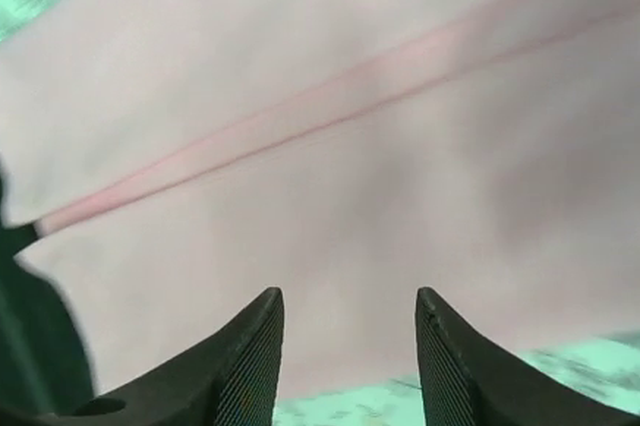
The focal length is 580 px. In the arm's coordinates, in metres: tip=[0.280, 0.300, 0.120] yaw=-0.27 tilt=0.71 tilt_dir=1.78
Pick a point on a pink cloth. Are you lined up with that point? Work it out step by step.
Pink cloth: at (520, 91)
Going straight down, the gripper lands at: (442, 213)
Error right in the picture ≈ 0.028 m
Error up in the picture ≈ 0.051 m
Picture right, in the arm's axes = (cos(yaw), sin(yaw)) = (cos(-0.27), sin(-0.27)) = (0.964, -0.267)
Picture up, in the arm's axes = (-sin(yaw), cos(yaw)) = (0.267, 0.964)
Move = error right · picture right + error up · picture up = 0.028 · (0.964, -0.267) + 0.051 · (0.267, 0.964) = (0.041, 0.042) m
Goal = tip + move = (0.280, 0.300) + (0.041, 0.042) = (0.321, 0.342) m
Distance to move = √(0.041² + 0.042²) = 0.059 m
Lined up (within 0.02 m)? 0.059 ≥ 0.02, so no
